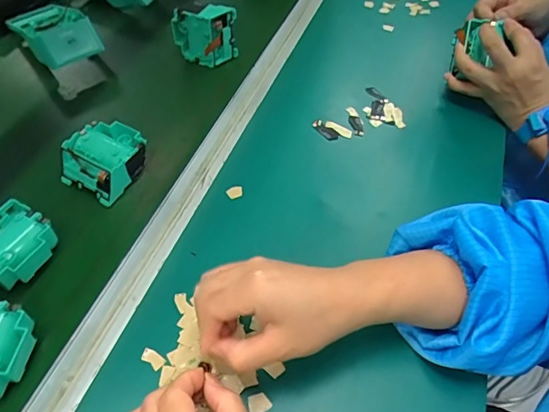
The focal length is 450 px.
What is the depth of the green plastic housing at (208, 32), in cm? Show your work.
Edges: (172, 35), (233, 35)
Physical size ~ 8.2 cm
Size in pixels = 233 - 172 = 61 px
Depth = focal length * physical size / size in pixels = 450 * 8.2 / 61 = 60.5 cm
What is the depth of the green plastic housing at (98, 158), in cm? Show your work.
Edges: (103, 122), (103, 206)
Physical size ~ 9.1 cm
Size in pixels = 206 - 122 = 84 px
Depth = focal length * physical size / size in pixels = 450 * 9.1 / 84 = 48.8 cm
